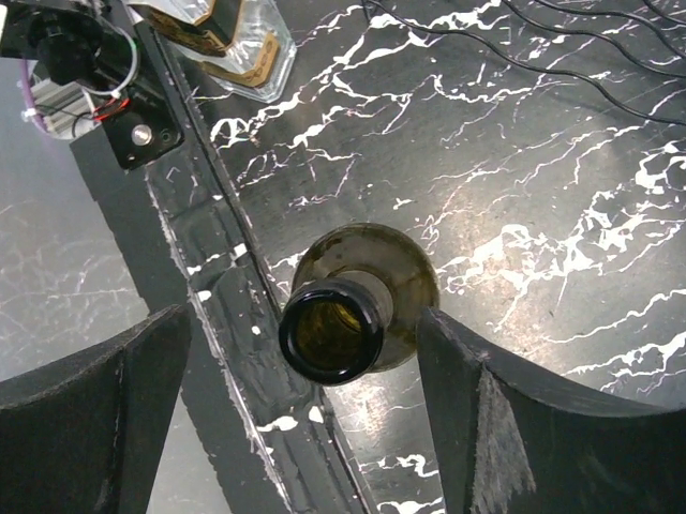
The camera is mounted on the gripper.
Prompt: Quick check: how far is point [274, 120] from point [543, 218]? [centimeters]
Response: Estimated: 24.8 cm.

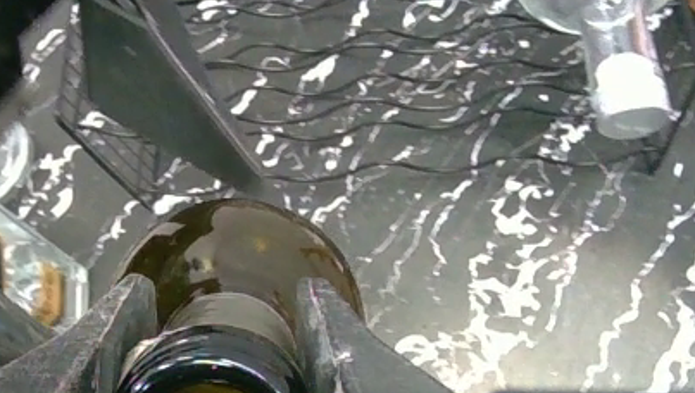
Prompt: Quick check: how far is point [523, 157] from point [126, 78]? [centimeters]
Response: Estimated: 35.8 cm.

